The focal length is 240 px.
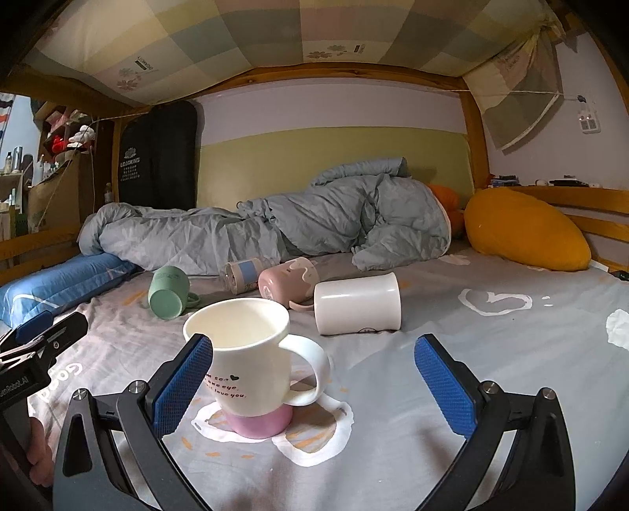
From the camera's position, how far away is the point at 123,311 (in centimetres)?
40.0

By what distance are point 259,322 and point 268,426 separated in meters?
0.088

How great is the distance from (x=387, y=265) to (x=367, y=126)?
0.782 metres

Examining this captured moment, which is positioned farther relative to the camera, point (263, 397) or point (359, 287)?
point (359, 287)

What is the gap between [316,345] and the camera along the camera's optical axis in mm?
150

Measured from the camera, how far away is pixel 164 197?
102.0 centimetres

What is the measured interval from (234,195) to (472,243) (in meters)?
1.041

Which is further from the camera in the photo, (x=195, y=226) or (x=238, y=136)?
(x=238, y=136)

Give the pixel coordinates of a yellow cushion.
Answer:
[523, 230]

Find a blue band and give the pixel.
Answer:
(241, 275)

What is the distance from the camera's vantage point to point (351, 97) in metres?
0.971

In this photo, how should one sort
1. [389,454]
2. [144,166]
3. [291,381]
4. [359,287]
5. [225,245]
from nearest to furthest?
1. [389,454]
2. [291,381]
3. [359,287]
4. [225,245]
5. [144,166]

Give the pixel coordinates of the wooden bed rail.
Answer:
(597,224)

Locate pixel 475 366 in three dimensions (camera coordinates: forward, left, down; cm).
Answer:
(19.5, -16.8, 10.6)

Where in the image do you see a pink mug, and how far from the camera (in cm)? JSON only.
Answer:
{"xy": [289, 281], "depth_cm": 41.8}

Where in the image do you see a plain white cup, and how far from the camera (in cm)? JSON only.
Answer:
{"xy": [357, 304], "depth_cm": 30.0}

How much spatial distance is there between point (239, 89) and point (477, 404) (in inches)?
53.12

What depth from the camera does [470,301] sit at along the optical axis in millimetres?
343

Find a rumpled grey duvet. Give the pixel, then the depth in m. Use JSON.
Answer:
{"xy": [274, 228], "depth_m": 0.756}

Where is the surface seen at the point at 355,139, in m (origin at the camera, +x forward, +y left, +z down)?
(1.027, -0.195, -0.597)

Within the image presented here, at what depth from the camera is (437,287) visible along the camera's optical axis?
0.433m

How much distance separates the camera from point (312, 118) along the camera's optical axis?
0.999 metres

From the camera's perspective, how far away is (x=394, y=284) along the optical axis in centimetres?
29.6
